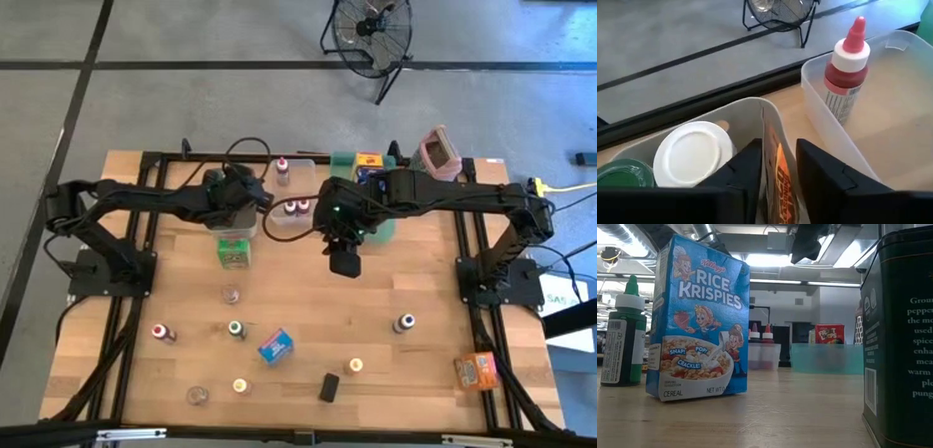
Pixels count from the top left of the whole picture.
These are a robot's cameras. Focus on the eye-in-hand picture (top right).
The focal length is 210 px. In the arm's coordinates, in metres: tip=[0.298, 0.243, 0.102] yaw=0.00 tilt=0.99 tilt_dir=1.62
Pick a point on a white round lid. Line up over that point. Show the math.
White round lid: at (694, 153)
Going straight down, the gripper lands at: (778, 197)
Error right in the image ~ -0.045 m
Error up in the image ~ -0.002 m
Image right, in the arm's axes = (cos(yaw), sin(yaw)) = (cos(0.00), sin(0.00)) = (1.000, 0.000)
Image up, in the arm's axes = (-sin(yaw), cos(yaw)) = (0.000, 1.000)
Move = error right * image right + error up * image up = -0.045 * (1.000, 0.000) + (-0.002) * (0.000, 1.000) = (-0.045, -0.002) m
Goal = tip + move = (0.298, 0.243) + (-0.045, -0.002) = (0.253, 0.241) m
Distance to move = sqrt((-0.045)**2 + (-0.002)**2) = 0.045 m
Lined up before moving (within 0.02 m)? 0.045 >= 0.02, so no
